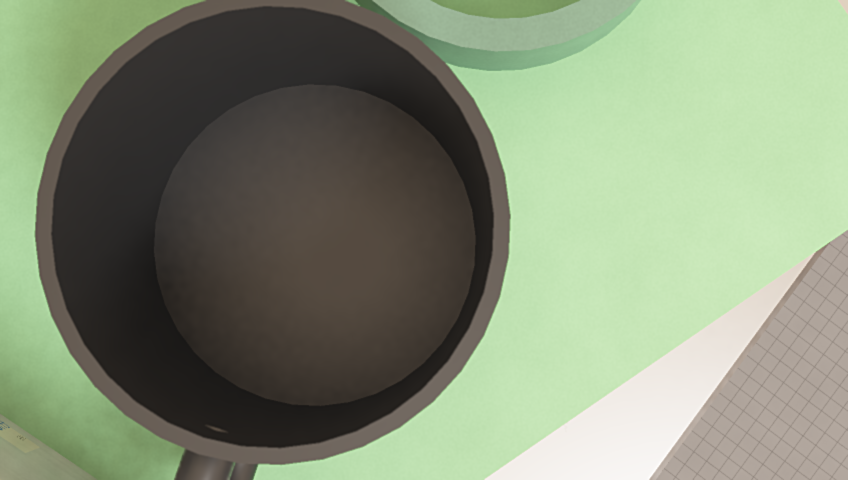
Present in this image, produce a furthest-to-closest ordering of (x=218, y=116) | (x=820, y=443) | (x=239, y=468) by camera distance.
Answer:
(x=820, y=443) > (x=218, y=116) > (x=239, y=468)

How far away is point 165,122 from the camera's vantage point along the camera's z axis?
25.8cm

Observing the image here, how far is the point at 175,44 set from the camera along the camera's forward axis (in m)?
0.218

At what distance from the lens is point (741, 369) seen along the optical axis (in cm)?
94.3

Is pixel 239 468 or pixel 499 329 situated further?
pixel 499 329

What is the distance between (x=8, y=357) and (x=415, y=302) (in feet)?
0.338

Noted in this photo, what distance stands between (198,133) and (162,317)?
4.7 cm

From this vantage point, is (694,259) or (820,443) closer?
(694,259)

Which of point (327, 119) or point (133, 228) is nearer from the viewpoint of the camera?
point (133, 228)

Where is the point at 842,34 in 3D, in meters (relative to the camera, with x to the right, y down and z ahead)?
(0.106, -0.052, 0.294)

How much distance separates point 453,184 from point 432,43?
1.40 inches

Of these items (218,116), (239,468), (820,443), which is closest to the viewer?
(239,468)

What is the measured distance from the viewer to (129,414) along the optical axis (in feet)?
0.679

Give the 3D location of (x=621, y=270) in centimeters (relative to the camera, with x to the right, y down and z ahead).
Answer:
(5.0, 0.8, 29.1)

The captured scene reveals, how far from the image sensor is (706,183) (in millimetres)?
292

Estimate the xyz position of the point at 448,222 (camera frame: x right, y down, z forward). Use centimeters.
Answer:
(0.6, -0.4, 28.8)

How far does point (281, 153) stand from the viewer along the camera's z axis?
28.8 centimetres

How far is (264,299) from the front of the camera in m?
0.287

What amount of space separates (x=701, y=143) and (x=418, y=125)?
72 millimetres

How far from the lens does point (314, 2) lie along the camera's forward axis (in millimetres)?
210

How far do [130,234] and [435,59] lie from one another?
9.3 cm

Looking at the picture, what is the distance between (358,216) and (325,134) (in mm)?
22

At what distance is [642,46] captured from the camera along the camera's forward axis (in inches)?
11.56
